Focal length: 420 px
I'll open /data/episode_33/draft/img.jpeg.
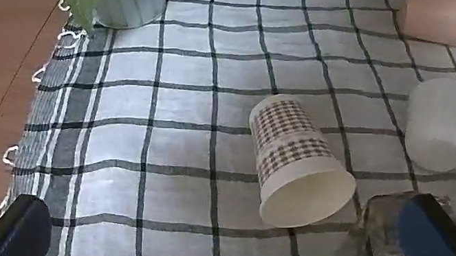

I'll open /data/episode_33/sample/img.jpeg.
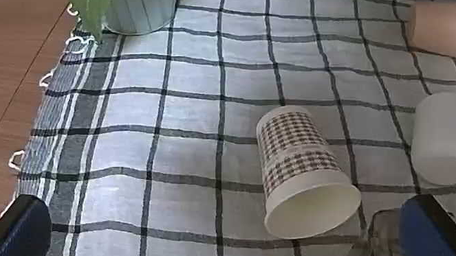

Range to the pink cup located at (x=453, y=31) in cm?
About 45.8 centimeters.
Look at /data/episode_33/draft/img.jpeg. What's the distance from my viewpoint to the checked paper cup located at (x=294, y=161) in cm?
About 29.2 centimeters.
